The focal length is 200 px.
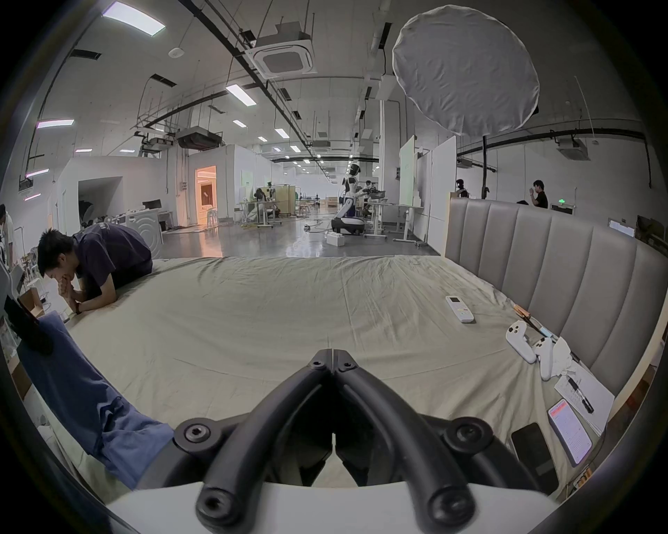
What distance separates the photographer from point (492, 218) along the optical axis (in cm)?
61.5

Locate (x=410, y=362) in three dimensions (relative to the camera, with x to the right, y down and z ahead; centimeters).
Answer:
(15.2, 19.1, 34.8)

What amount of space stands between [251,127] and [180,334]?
8.328 meters

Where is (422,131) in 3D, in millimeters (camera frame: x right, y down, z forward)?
(3016, -4618, 5269)

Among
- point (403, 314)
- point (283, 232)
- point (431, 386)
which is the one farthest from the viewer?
point (283, 232)

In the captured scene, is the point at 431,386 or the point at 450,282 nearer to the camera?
the point at 431,386

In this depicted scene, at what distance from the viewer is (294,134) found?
6.473 meters

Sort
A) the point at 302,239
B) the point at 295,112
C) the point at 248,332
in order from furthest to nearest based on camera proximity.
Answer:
the point at 295,112 → the point at 302,239 → the point at 248,332

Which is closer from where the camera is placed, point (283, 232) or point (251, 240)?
point (251, 240)

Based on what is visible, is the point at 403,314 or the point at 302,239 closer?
the point at 403,314

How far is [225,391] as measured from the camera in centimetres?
26.2

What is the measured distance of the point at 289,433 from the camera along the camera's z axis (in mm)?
52

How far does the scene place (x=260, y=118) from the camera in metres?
5.643

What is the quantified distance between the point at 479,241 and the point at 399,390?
2.444ft

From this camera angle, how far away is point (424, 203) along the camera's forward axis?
10.852 ft

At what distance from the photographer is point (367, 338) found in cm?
42.4

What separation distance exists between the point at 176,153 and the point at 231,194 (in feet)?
9.370

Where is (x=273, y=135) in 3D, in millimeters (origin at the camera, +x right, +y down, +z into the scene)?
(-2327, -5100, 6339)

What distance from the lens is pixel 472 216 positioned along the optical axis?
2.443 ft

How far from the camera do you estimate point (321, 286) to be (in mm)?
682

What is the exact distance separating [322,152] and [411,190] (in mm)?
4838

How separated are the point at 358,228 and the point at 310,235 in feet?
3.403

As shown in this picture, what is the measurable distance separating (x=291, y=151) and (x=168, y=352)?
7.989 metres
